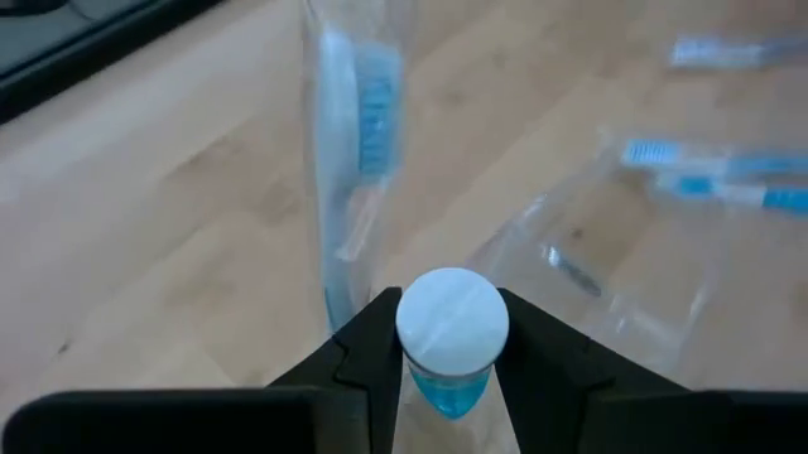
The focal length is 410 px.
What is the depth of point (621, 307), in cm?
21.4
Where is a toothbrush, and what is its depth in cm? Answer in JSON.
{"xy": [697, 188], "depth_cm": 24.5}
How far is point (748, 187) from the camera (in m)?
0.245
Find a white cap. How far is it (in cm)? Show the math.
Position in the image: (452, 310)
Endpoints: (397, 322), (508, 322)
Span in the image = 508 - 397 = 111 px
True span ≈ 2.2 cm
Depth = focal length × true span / span in the image = 410 × 2.2 / 111 = 8.1 cm
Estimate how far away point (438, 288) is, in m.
0.085
